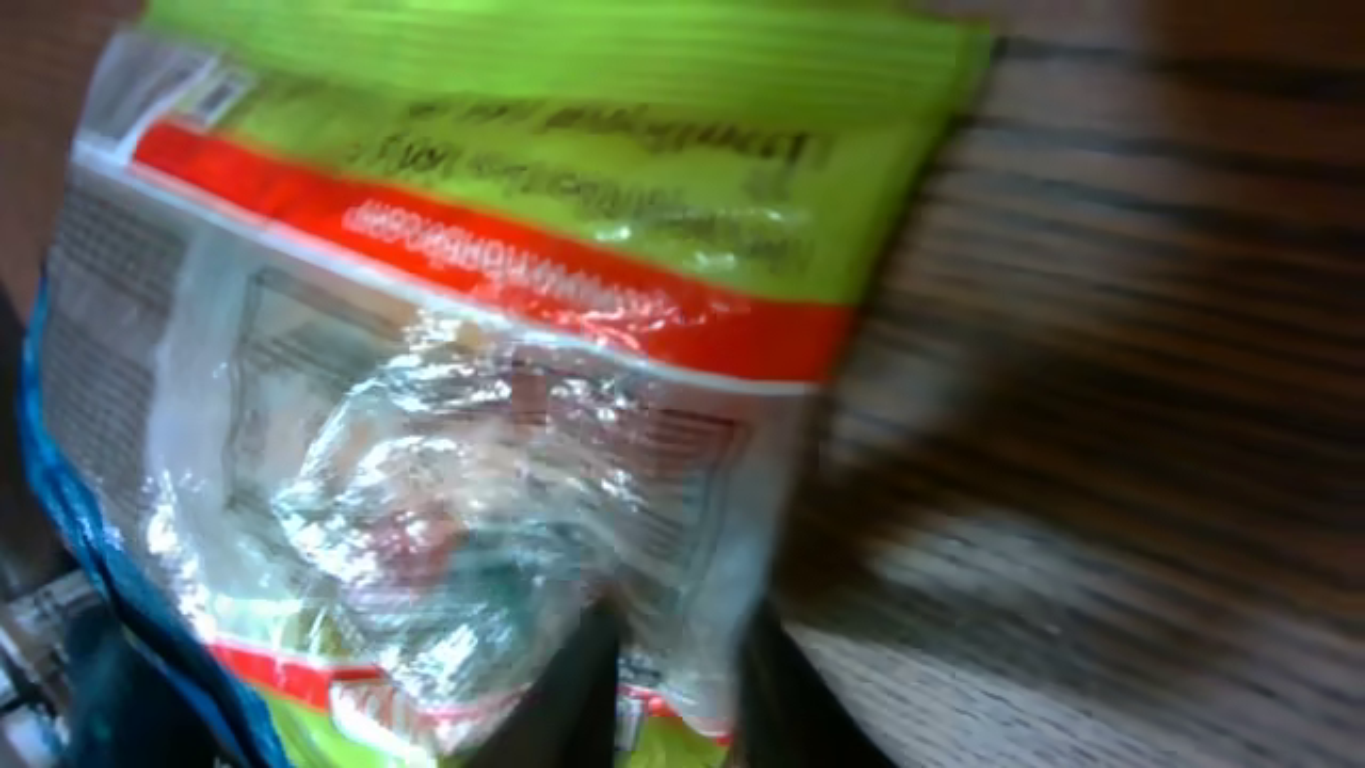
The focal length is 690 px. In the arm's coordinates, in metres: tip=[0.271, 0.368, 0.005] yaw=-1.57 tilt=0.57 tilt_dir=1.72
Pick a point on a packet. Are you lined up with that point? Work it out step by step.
Packet: at (466, 244)
Where the gripper would land: (674, 634)
Error right in the image ≈ -0.016 m
Error up in the image ≈ 0.055 m
Image right, in the arm's axes = (cos(yaw), sin(yaw)) = (cos(-1.57), sin(-1.57)) = (0.001, -1.000)
Image up, in the arm's axes = (-sin(yaw), cos(yaw)) = (1.000, 0.001)
Move = error right * image right + error up * image up = -0.016 * (0.001, -1.000) + 0.055 * (1.000, 0.001) = (0.055, 0.016) m
Target = tip + move = (0.271, 0.368) + (0.055, 0.016) = (0.326, 0.384) m
Distance to move = sqrt(0.055^2 + 0.016^2) = 0.057 m
Lined up (within 0.02 m)? 0.057 >= 0.02, so no
